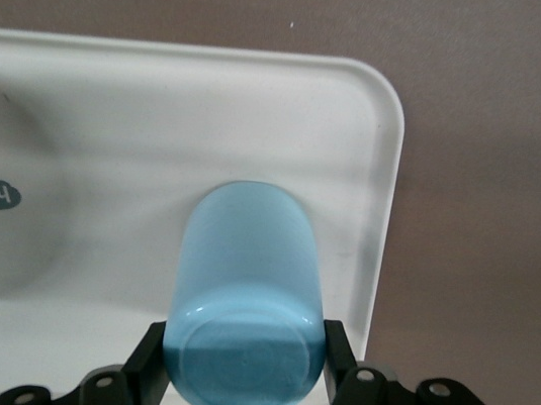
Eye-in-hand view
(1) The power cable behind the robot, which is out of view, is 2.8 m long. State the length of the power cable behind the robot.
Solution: 2.8 m
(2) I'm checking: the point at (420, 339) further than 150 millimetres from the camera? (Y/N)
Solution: Y
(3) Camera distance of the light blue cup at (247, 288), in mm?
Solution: 132 millimetres or so.
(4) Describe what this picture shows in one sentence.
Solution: A black gripper is around a light blue cup over a white tray that rests on a brown surface.
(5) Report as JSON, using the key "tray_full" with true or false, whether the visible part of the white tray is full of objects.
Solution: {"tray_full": false}
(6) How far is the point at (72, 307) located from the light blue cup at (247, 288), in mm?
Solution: approx 132 millimetres
